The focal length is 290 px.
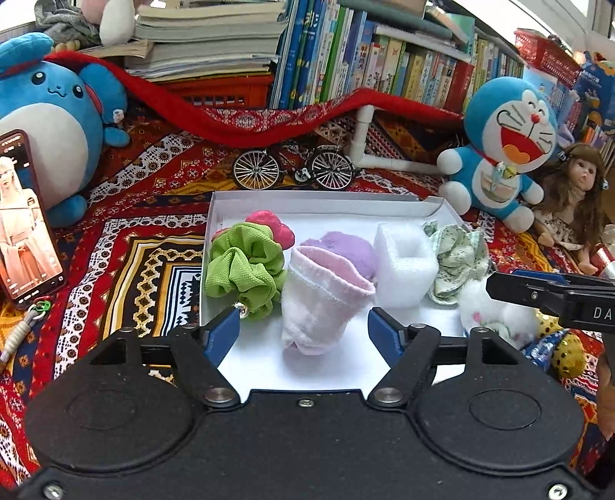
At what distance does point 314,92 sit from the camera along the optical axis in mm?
388

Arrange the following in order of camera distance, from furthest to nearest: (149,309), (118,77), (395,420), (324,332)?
1. (118,77)
2. (149,309)
3. (324,332)
4. (395,420)

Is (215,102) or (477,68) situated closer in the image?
(215,102)

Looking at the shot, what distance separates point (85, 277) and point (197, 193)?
17.8 cm

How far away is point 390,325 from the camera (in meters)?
0.118

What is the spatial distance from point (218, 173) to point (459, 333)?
0.361m

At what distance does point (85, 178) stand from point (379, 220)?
14.67 inches

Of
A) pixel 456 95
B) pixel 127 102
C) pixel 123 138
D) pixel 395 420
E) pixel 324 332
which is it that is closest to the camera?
pixel 395 420

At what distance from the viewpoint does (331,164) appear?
1.346 feet

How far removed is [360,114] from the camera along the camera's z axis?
400mm

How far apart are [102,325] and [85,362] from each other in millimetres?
175

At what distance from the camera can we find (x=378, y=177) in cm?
44.8

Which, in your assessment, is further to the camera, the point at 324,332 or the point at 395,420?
the point at 324,332

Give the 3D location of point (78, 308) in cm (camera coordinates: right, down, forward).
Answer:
(-20.6, 6.0, 19.6)

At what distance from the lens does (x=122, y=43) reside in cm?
22.8

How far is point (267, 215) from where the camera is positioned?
230mm

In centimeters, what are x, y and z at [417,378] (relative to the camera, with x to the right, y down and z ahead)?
(2.9, 3.5, 6.5)

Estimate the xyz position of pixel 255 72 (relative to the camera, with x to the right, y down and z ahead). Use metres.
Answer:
(-0.065, -0.218, 0.318)

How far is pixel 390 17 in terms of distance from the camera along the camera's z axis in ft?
1.105

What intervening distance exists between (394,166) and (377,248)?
26.3cm

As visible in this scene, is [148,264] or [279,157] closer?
[148,264]

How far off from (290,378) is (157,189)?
294mm

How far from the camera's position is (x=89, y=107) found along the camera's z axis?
0.235 meters
